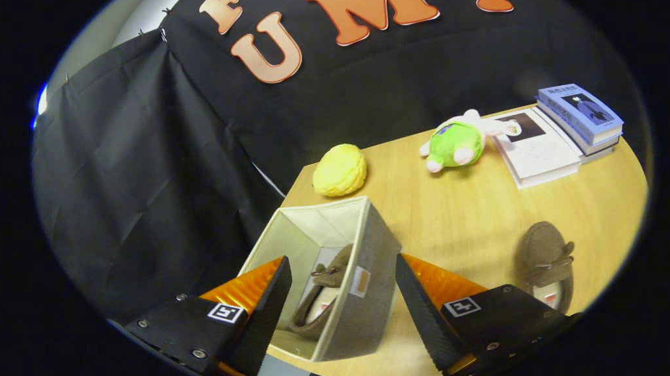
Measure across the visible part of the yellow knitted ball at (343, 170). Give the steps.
Actual size: about 13.9 cm
Edge pixels: (315, 170), (366, 170)
Size in the image = 366 - 315 = 51 px
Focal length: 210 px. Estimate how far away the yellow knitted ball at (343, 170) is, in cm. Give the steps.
Distance from the camera = focal length * actual size / size in the image = 210 * 13.9 / 51 = 57.2 cm
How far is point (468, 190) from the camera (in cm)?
38.5
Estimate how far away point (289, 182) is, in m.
1.095
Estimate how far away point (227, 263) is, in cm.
79.7
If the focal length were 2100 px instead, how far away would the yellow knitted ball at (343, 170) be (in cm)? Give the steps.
Distance from the camera = focal length * actual size / size in the image = 2100 * 13.9 / 51 = 572.4 cm
